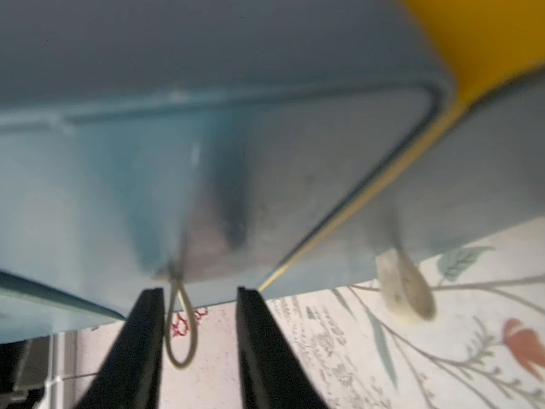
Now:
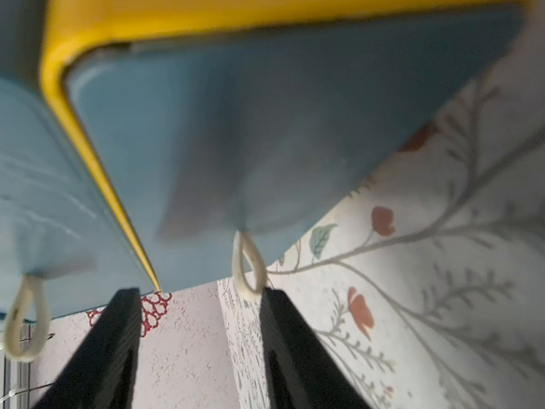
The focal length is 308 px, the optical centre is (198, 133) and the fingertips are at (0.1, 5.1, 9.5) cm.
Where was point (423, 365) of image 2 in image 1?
out of view
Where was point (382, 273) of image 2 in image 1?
out of view
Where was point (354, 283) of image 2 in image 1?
[518, 315]
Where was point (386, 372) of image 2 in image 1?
out of view
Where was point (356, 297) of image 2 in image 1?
[520, 331]
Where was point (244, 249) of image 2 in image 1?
[402, 271]
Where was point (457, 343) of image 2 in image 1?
out of view
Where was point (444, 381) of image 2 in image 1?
out of view
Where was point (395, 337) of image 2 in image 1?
out of view
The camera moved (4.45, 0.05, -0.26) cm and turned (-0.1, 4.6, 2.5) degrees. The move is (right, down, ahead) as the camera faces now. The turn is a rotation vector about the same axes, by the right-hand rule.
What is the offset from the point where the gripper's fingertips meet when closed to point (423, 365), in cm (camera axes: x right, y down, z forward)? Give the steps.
Match in image 1: out of view, so can't triangulate
Depth by eye: about 8.9 cm
Right of the camera: about 6.5 cm
Down from the camera: about 6.3 cm
From the fingertips = (right, down, depth) - fingertips = (6.5, 6.3, 8.9) - (0.1, 5.1, 9.5) = (6.4, 1.2, -0.6) cm
Between the fingers? no
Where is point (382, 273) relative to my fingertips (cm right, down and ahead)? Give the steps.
Match in image 1: out of view, so can't triangulate
Depth by eye: about 10.0 cm
Right of the camera: about 6.0 cm
Down from the camera: about 4.3 cm
From the fingertips = (right, down, depth) - fingertips = (6.0, 4.3, 10.0) - (0.1, 5.1, 9.5) = (5.9, -0.8, 0.5) cm
Between the fingers? no
